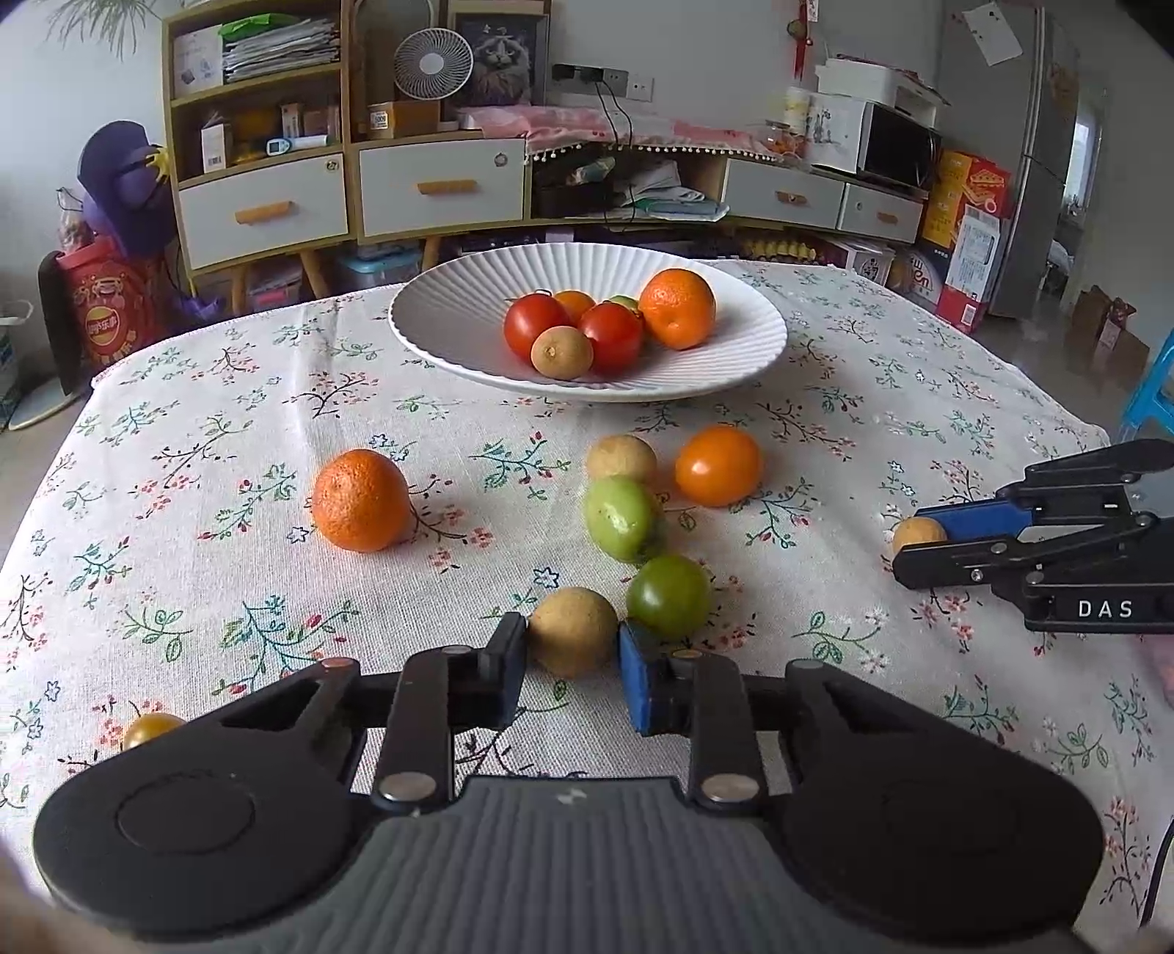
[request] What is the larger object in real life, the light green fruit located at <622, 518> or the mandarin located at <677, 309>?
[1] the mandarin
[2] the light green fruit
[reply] 1
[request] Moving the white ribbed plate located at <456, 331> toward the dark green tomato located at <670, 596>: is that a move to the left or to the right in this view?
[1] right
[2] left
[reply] 1
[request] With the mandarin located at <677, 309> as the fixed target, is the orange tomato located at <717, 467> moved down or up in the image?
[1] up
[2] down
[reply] 1
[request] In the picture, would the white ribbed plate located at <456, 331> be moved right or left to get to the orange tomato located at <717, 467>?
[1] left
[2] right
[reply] 2
